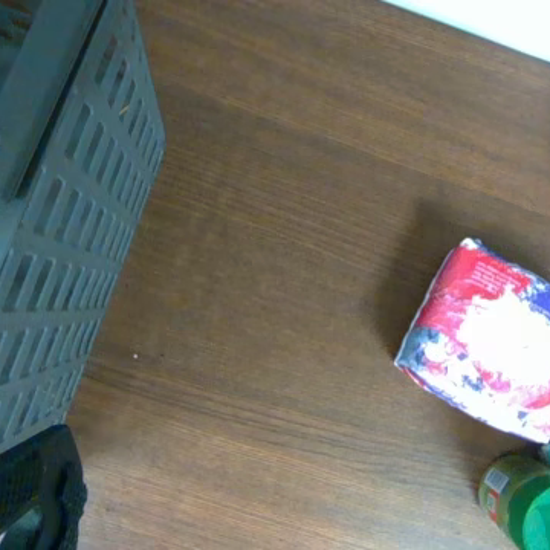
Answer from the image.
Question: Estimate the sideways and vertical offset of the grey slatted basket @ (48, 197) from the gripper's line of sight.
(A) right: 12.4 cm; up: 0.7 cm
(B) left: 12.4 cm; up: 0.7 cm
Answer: (B)

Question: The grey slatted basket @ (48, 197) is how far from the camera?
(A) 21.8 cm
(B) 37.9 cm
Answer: (A)

